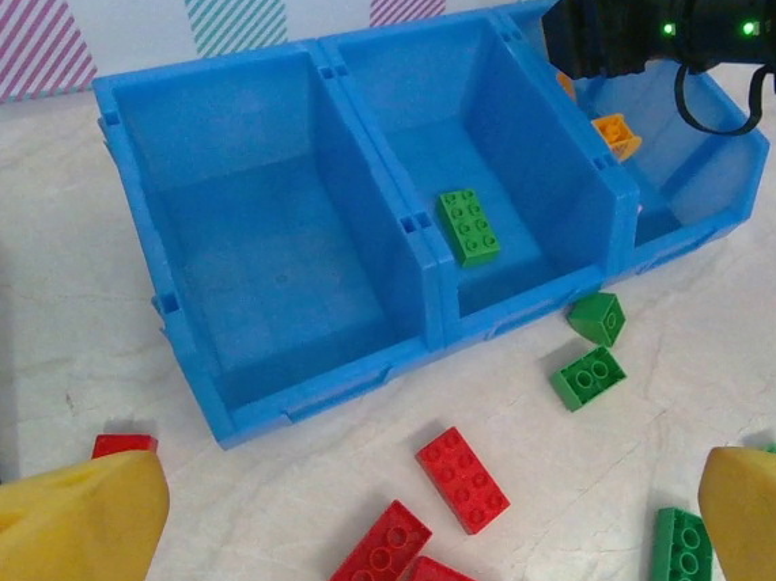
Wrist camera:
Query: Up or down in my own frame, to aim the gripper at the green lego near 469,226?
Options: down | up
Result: down
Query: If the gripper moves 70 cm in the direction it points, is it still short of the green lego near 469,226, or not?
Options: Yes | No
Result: No
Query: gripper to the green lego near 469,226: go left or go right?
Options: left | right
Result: right
